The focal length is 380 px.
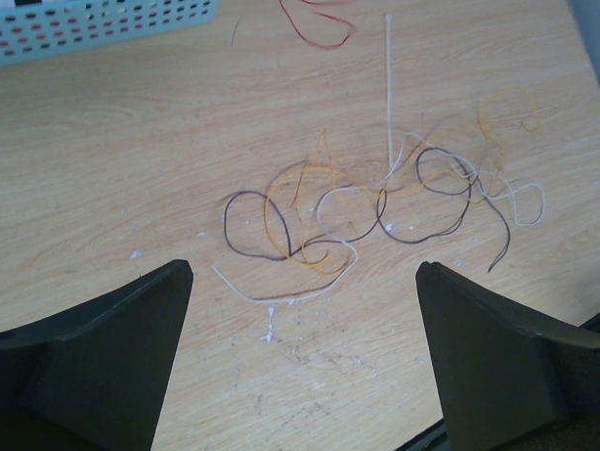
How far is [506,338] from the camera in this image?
8.1 cm

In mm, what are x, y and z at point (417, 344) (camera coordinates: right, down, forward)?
(148, 150, 477)

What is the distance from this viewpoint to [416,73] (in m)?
0.543

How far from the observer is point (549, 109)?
2.062 feet

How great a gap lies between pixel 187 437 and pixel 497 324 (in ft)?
1.236

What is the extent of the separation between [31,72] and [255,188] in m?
0.247

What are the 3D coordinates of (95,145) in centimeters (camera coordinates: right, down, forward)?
(-20.7, -8.1, 38.5)

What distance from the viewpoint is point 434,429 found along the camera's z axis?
18.37 inches

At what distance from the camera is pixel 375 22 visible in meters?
0.532

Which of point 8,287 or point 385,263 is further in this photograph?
point 385,263

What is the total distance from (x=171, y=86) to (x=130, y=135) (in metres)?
0.072

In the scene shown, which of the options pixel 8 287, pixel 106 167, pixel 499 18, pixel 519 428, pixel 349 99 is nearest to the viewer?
pixel 519 428

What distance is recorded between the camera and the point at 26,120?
368 mm

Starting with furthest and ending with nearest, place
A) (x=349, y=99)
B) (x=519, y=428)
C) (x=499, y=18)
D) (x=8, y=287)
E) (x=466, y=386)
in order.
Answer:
(x=499, y=18) > (x=349, y=99) > (x=8, y=287) > (x=466, y=386) > (x=519, y=428)

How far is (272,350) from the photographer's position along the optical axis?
41.4 cm

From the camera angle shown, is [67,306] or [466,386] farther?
[67,306]

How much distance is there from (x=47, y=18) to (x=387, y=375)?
49.9 cm

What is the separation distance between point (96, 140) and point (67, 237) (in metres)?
0.101

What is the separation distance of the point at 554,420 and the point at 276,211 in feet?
1.260

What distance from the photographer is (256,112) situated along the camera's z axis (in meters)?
0.451

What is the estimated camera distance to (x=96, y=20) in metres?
0.357

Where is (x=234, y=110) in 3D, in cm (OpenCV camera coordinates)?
(-7.6, -13.3, 44.2)

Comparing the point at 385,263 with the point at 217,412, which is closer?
the point at 217,412
